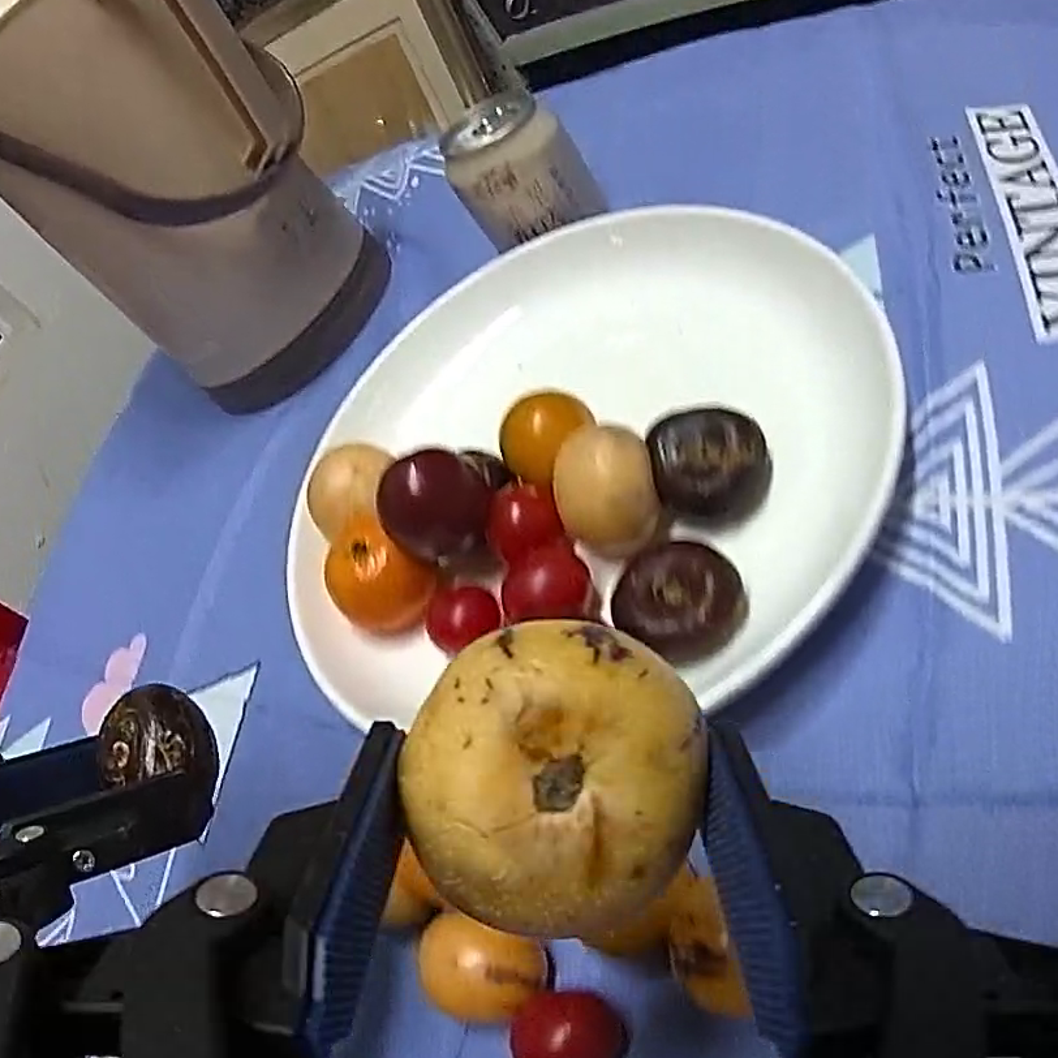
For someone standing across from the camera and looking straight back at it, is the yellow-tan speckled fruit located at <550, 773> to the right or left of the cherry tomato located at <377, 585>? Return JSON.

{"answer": "left"}

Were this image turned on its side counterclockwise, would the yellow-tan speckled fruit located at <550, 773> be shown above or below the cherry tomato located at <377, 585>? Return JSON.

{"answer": "above"}

